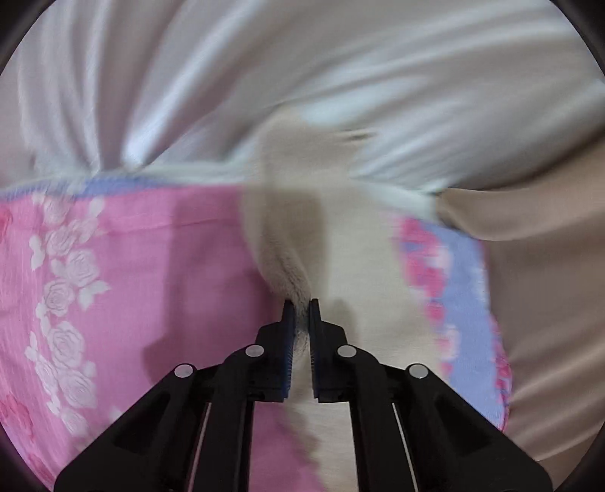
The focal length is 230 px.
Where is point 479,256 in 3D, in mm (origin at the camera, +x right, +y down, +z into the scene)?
(260, 10, 270)

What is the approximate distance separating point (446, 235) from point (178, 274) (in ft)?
0.871

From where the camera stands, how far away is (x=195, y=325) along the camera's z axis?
10.6cm

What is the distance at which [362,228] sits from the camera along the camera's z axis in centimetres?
17.3

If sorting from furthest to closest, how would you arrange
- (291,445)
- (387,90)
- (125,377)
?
(387,90) → (291,445) → (125,377)

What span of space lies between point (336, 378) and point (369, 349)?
0.084m

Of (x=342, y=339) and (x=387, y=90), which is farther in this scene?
(x=387, y=90)

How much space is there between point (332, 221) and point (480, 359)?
0.847 ft

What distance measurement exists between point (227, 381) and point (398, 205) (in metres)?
0.202

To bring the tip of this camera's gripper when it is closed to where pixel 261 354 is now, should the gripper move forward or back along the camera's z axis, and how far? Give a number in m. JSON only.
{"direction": "back", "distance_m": 0.057}

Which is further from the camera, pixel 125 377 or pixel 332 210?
pixel 332 210

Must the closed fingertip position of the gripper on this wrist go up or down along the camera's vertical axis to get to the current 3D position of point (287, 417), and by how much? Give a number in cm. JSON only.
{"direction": "down", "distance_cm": 6.0}

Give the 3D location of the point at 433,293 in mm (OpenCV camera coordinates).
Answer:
(122, 41, 190)

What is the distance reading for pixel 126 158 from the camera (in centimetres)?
10.8

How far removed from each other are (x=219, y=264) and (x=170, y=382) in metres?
0.073

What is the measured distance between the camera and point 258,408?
103mm

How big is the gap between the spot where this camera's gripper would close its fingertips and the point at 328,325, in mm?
37

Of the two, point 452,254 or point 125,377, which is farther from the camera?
point 452,254

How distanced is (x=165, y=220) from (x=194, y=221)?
1.7 centimetres

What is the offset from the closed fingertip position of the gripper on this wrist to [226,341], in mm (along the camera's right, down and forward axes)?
(-39, 13, -20)

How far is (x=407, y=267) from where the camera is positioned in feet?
0.601

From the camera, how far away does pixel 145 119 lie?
0.333ft

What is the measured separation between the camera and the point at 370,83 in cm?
12.6

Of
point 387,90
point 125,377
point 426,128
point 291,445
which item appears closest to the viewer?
point 125,377

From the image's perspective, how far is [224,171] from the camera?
137 millimetres

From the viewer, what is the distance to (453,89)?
127mm

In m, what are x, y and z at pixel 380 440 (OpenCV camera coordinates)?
(0.019, 0.046, 0.040)
